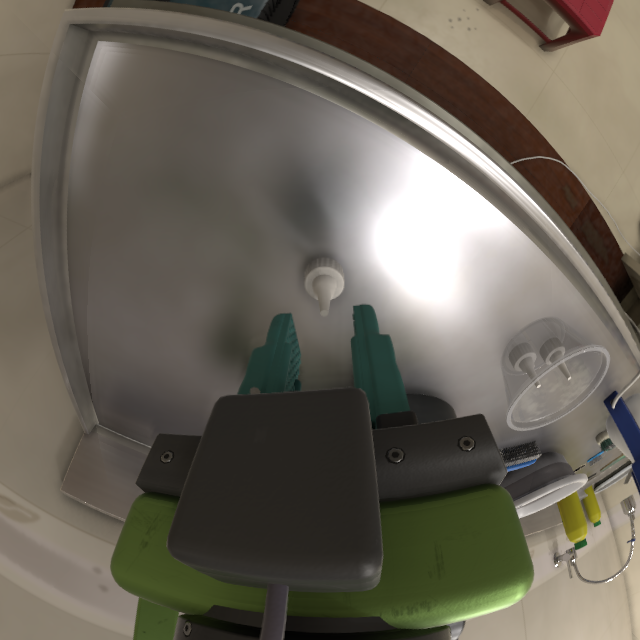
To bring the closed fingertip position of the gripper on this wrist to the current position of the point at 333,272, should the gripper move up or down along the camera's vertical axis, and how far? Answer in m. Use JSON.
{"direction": "up", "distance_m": 0.036}

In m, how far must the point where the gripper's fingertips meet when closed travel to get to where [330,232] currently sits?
0.066

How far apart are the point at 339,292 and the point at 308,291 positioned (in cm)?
2.0

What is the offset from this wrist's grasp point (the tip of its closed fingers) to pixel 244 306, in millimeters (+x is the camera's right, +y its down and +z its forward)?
(-60, -16, 61)

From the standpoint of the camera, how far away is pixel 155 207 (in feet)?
0.550

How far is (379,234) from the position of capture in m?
0.182

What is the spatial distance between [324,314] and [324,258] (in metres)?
0.045

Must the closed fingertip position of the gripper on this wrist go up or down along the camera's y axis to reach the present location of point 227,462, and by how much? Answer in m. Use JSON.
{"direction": "down", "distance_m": 0.017}

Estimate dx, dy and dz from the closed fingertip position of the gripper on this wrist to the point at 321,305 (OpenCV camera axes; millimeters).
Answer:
(-2, -14, 11)

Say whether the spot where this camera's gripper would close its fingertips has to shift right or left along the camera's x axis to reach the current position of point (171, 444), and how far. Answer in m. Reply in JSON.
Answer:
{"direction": "left", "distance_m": 0.046}

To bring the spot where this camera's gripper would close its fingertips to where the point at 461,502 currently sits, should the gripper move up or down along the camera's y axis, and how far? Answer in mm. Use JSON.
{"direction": "down", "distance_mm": 32}

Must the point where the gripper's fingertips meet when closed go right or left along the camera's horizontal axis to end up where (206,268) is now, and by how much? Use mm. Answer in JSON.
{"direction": "left", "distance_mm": 84}

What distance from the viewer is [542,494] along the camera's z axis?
0.356m

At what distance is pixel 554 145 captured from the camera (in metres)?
0.717

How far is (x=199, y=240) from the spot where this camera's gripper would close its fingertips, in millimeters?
107

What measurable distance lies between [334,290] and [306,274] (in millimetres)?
22

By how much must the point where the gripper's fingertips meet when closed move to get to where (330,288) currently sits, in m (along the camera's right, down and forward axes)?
(0.003, -0.025, 0.023)

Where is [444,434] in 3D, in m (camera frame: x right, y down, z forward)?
(0.031, 0.028, 0.065)

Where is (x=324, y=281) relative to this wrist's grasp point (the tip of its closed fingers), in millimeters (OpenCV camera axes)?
(0, -30, 23)

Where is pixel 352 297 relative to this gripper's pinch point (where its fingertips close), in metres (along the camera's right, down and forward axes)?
(0.020, -0.022, 0.055)
